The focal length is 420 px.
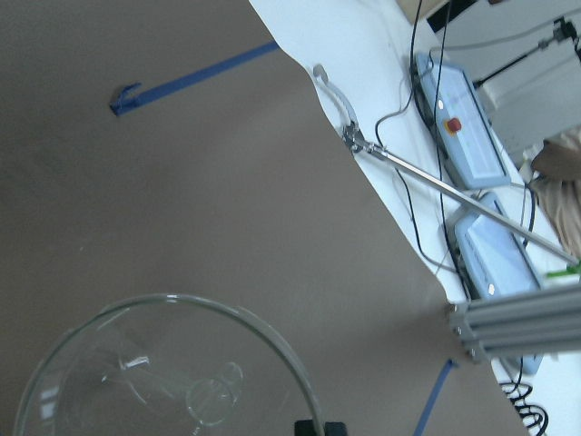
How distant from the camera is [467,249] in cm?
74.7

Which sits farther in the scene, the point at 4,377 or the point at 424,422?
the point at 424,422

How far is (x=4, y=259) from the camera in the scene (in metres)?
0.25

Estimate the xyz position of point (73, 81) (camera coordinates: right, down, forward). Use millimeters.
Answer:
(-159, -102, 308)

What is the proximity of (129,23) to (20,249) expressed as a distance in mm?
215

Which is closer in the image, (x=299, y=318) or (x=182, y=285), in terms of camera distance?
(x=182, y=285)

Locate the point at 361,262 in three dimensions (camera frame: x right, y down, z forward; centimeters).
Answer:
(7.5, 4.4, 44.9)

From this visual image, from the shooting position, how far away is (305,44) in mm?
693

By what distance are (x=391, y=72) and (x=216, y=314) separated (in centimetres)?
69.4

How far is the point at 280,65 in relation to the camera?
47.2 cm

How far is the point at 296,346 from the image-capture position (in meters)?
0.36

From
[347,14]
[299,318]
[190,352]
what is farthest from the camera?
[347,14]

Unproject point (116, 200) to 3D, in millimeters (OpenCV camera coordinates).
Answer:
(-123, -14, 299)

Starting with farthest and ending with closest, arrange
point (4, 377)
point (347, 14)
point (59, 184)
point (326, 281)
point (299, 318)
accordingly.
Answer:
point (347, 14) → point (326, 281) → point (299, 318) → point (59, 184) → point (4, 377)

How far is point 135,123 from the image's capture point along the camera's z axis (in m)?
0.33

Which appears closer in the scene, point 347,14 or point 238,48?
point 238,48

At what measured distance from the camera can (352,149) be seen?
2.168 ft

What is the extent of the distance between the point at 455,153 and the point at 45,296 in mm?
816

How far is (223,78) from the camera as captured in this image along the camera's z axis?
1.342 ft

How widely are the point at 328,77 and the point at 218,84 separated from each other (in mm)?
339

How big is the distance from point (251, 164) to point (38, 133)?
0.17 meters

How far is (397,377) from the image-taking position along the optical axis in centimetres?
42.7

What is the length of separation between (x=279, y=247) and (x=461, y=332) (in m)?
0.30
